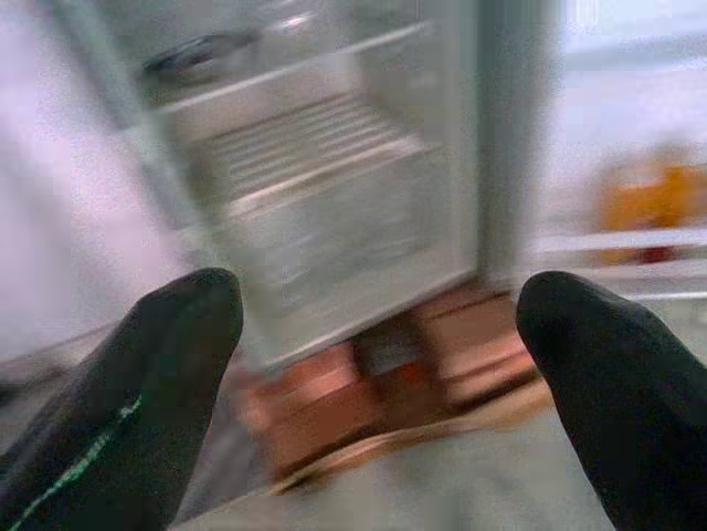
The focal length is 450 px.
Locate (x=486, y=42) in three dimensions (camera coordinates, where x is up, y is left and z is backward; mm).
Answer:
(258, -151, -524)

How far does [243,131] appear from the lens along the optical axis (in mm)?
825

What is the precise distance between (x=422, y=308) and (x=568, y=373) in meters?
0.76

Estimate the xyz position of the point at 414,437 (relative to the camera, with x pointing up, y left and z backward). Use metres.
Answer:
(-0.321, -0.106, -0.829)

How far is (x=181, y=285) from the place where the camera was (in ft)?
0.27

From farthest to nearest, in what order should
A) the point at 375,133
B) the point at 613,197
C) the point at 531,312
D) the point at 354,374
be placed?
the point at 354,374
the point at 375,133
the point at 613,197
the point at 531,312

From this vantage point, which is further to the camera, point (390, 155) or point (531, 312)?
point (390, 155)

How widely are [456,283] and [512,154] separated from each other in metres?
0.28

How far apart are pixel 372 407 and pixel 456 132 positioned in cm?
53.2

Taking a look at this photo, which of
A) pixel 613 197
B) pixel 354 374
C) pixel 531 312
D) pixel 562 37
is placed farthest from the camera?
pixel 354 374

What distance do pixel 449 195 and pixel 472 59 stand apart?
0.19 m

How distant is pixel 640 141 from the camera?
1.867 feet

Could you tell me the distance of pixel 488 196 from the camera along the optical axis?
0.67 metres

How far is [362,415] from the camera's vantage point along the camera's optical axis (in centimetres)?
84.3

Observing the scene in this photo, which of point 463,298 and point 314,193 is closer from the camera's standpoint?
point 314,193

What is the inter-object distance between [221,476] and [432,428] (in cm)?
41.5

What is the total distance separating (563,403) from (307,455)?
0.80 meters

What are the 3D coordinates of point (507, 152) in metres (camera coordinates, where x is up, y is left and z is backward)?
(0.142, -0.192, -0.575)

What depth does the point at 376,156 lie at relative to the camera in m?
0.69

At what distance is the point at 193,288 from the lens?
0.269ft

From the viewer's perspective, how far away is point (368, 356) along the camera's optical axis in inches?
36.35

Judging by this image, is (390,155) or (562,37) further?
(390,155)

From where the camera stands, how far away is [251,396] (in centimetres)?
78.8
